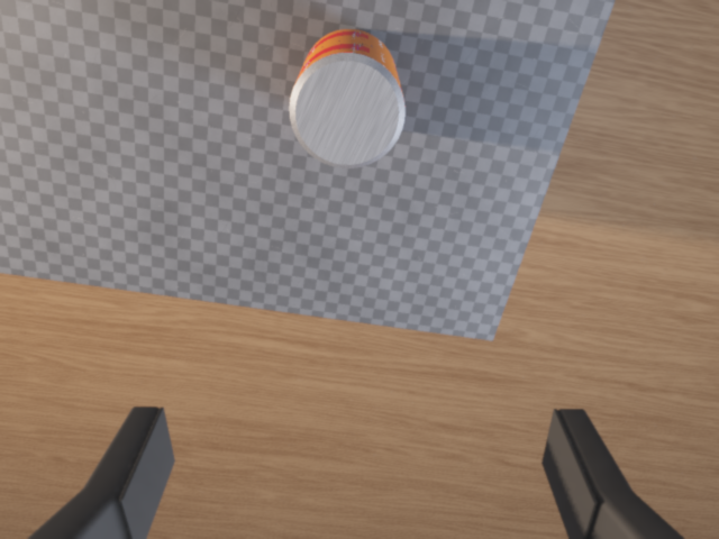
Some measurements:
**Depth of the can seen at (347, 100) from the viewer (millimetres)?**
356 mm

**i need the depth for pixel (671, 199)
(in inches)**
59.0 in

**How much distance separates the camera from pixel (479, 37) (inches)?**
17.3 in

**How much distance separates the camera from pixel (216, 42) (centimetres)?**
44.2 cm

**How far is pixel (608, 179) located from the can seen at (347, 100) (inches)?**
51.0 in

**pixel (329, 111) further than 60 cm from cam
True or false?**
false

